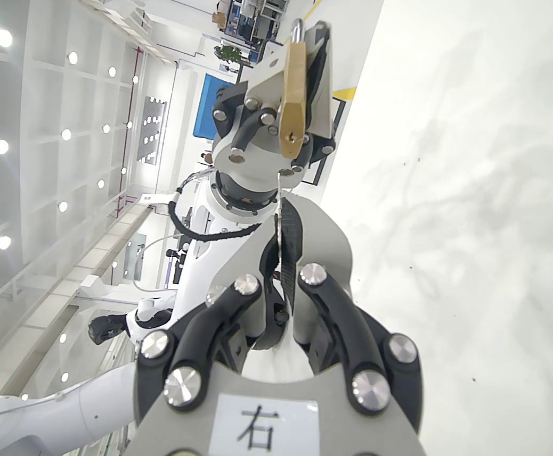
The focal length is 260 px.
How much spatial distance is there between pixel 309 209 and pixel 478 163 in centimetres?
21.7

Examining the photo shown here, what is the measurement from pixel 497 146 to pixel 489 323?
14.9cm

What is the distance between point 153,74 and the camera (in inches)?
210.10

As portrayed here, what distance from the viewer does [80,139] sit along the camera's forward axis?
165.91 inches

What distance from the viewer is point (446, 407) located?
0.748 ft

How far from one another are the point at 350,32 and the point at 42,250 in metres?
5.34

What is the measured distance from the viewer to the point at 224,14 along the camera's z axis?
13.068 ft

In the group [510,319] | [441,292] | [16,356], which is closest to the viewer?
[510,319]

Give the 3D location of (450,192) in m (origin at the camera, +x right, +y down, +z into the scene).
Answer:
(0.176, -0.036, 0.256)

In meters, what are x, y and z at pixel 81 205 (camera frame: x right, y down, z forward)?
(-3.825, -0.459, 4.697)

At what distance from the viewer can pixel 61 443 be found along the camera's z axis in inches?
12.39

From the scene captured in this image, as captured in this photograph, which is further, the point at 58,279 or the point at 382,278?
the point at 58,279

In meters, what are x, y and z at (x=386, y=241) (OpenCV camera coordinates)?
(0.144, 0.015, 0.337)

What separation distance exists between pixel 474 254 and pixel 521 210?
0.05 meters

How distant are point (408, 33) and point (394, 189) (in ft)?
0.76

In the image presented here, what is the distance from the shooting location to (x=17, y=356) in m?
3.33

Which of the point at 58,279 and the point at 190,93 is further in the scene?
the point at 190,93

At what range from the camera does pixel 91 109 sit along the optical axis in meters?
4.26

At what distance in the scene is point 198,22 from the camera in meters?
3.94

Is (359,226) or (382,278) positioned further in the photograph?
(359,226)

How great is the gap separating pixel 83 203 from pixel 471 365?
20.004 ft

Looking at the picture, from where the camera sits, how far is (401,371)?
0.216ft

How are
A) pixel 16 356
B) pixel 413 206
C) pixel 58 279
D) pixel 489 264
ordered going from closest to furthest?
pixel 489 264 → pixel 413 206 → pixel 16 356 → pixel 58 279
